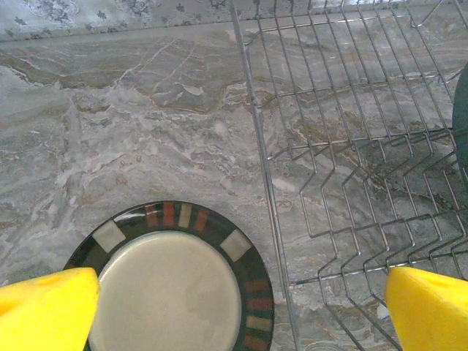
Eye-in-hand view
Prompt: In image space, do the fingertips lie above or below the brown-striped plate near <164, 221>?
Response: The fingertips appear below the brown-striped plate near <164, 221> in the camera image.

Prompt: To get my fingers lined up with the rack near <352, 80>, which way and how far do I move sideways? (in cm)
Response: Should be 15.9 centimetres right.

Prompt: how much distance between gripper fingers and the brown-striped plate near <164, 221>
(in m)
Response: Approximately 0.244 metres.

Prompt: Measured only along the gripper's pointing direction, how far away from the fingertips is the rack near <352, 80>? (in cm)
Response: 36.3 centimetres.

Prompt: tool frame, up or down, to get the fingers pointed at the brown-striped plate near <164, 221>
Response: Go down.

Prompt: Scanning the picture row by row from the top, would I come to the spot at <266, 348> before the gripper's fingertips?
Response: No.

